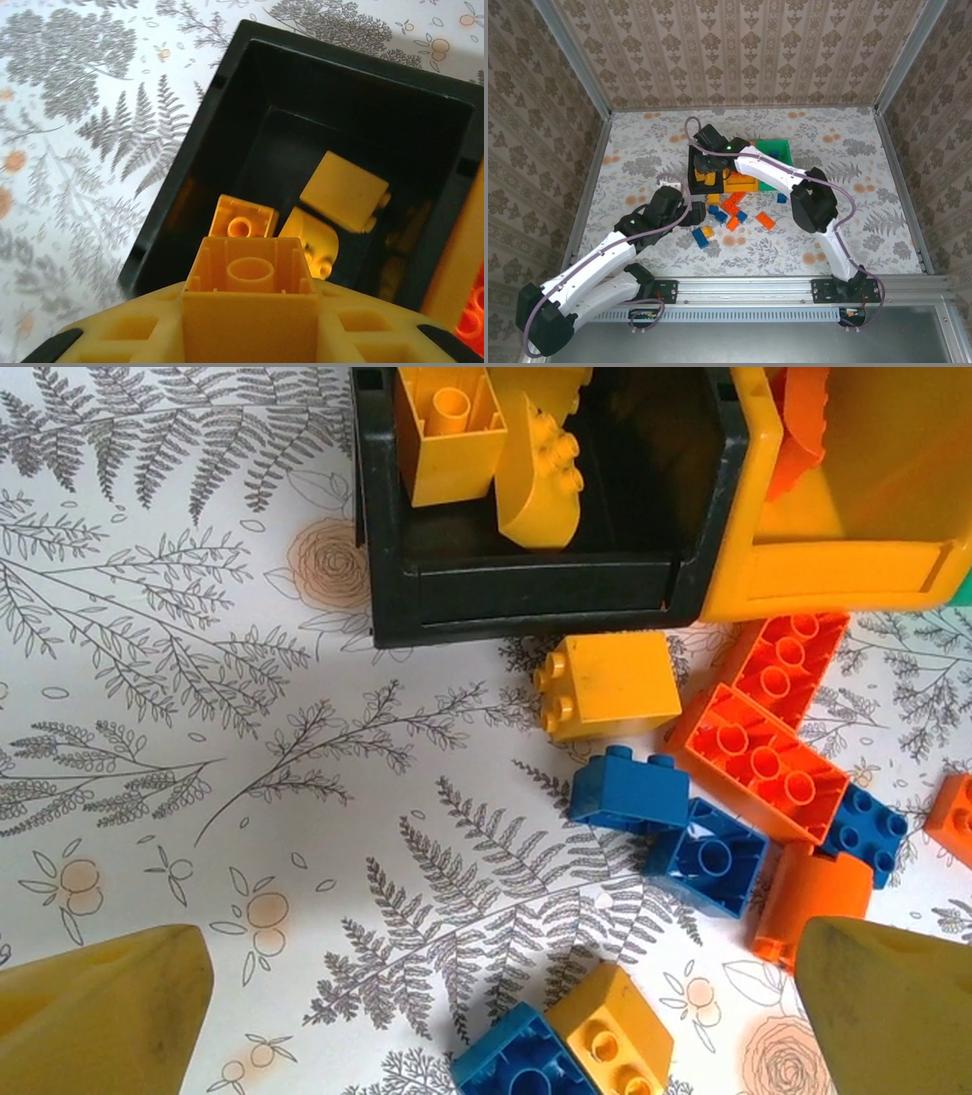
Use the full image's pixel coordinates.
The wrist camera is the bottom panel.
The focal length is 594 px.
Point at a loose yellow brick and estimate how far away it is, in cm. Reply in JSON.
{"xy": [608, 683], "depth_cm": 20.4}
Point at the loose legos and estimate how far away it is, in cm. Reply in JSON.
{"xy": [760, 754], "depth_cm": 22.5}
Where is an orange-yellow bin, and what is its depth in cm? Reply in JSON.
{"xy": [850, 572], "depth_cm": 22.7}
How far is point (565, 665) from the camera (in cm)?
20.5
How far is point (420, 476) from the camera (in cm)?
21.6
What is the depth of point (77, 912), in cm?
18.1
